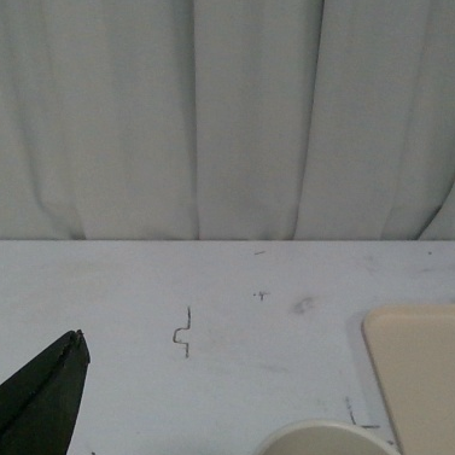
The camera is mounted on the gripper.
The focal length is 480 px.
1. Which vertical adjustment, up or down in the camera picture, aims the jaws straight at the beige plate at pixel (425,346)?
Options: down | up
down
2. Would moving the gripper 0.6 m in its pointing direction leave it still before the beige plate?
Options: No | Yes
No
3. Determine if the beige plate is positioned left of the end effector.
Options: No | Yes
No
